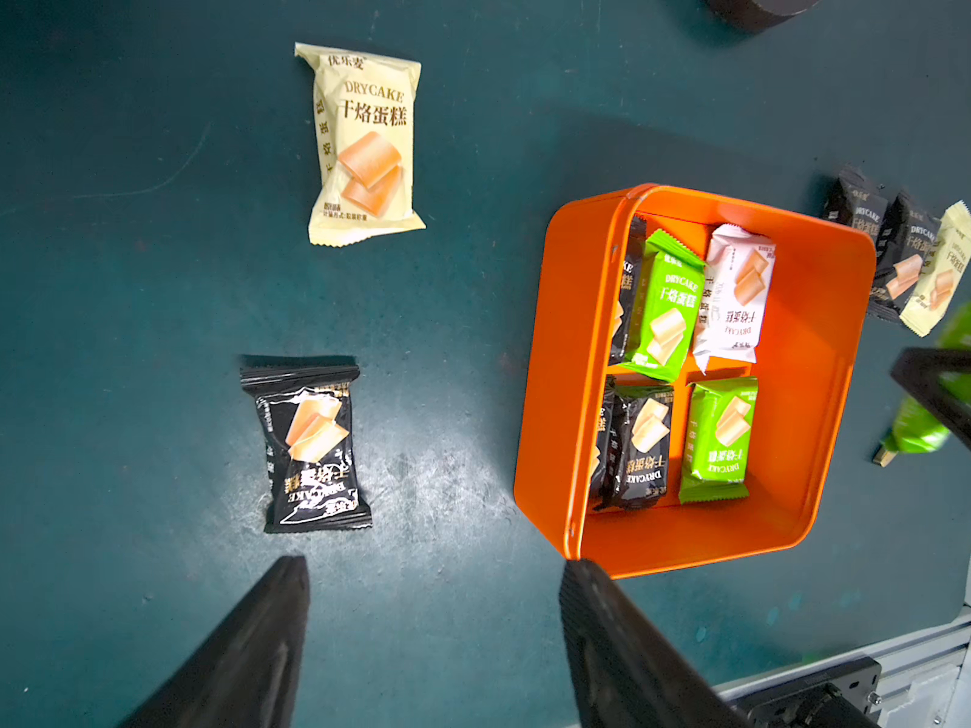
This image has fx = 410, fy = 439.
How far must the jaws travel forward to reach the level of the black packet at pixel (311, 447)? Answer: About 89 millimeters.
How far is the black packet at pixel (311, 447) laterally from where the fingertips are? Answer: Should be 59 millimeters to the left.
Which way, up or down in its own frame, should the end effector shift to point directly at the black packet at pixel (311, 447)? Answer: It's down.
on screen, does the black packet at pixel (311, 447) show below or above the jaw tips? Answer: In the image, the black packet at pixel (311, 447) is above the jaw tips.
